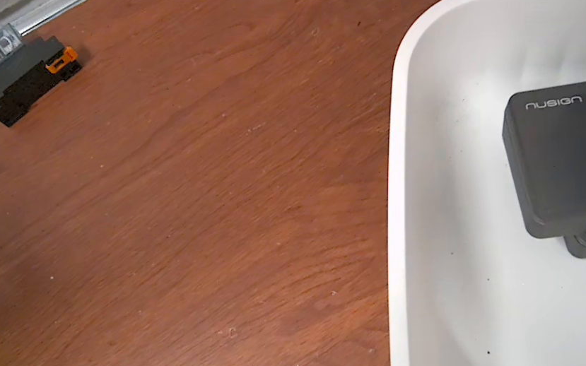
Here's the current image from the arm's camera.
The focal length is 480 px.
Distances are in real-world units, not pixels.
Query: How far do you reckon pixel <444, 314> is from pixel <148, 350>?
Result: 17.8 centimeters.
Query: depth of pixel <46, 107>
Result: 40.1 centimeters.
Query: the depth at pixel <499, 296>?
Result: 24.6 centimeters.
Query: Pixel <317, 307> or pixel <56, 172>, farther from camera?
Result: Pixel <56, 172>.
